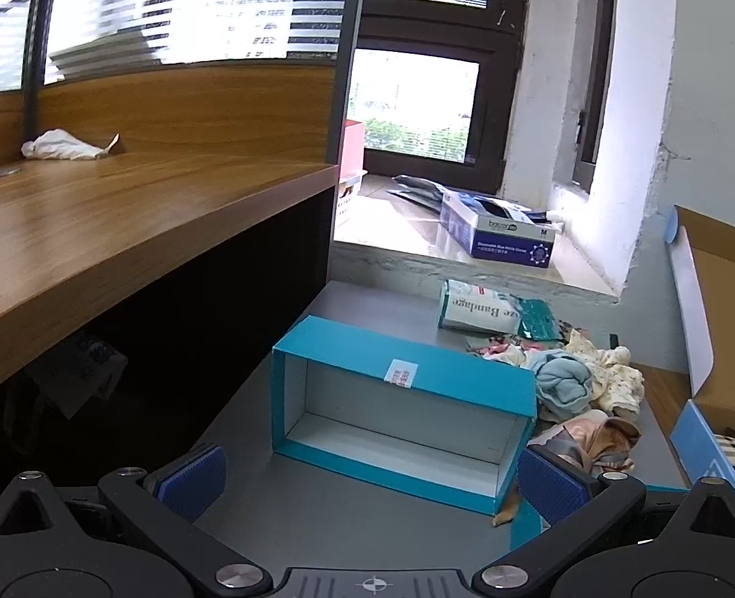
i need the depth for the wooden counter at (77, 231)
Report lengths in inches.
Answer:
8.8 inches, roughly.
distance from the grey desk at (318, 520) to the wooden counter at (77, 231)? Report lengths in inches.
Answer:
Close to 9.0 inches.
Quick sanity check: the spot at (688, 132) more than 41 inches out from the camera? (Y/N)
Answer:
N.
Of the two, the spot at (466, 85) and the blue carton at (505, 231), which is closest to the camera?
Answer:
It looks like the blue carton at (505, 231) is nearer.
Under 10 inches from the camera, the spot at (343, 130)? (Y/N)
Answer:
N.
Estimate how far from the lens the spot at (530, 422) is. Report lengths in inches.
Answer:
Roughly 9.6 inches from the viewpoint.
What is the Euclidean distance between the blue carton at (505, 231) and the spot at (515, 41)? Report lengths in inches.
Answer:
That's roughly 37.8 inches.
